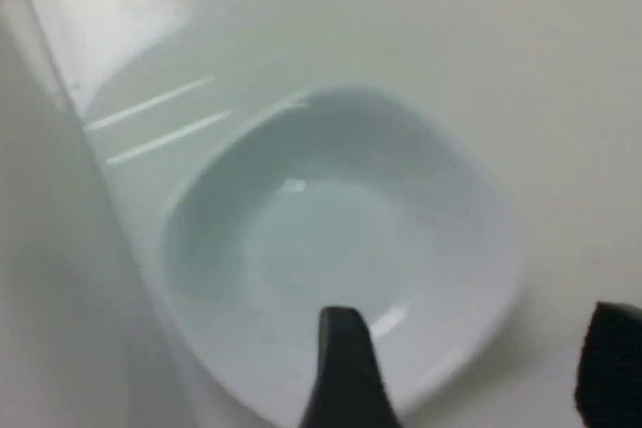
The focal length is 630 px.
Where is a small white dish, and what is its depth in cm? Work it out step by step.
Location: (340, 210)
Opposite edges: (213, 376), (459, 148)
Apparent span = √((459 − 213)² + (376 − 148)²) = 335 px
Physical span ≈ 14.9 cm
Distance from the camera = focal length × physical span ÷ apparent span = 630 × 14.9 ÷ 335 = 28.0 cm
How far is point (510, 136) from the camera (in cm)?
28.7
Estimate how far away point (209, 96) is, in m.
0.290
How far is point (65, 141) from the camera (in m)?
0.244
